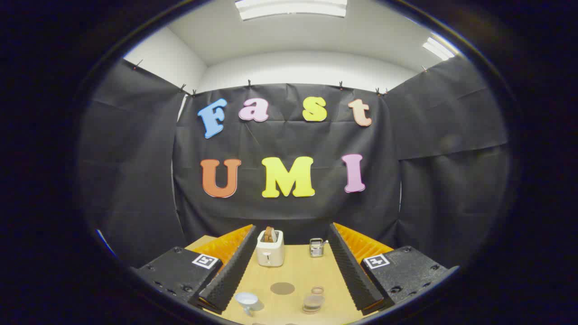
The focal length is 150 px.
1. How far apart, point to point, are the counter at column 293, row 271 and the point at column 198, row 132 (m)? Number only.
1.249
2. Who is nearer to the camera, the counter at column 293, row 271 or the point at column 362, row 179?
counter at column 293, row 271
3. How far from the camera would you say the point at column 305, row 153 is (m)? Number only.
0.996
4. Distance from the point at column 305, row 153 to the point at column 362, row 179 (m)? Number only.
0.469
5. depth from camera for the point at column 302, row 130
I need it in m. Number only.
1.011
